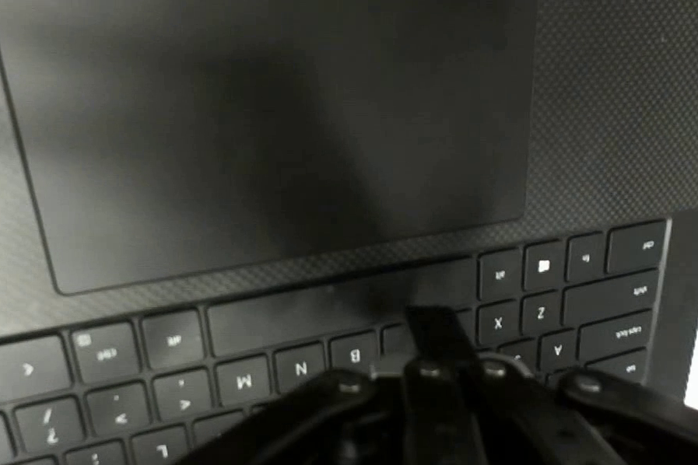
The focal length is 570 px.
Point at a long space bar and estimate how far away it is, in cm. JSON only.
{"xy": [264, 321], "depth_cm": 17.7}
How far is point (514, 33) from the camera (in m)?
0.175
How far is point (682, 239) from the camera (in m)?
0.227
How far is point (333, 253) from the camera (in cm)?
17.8
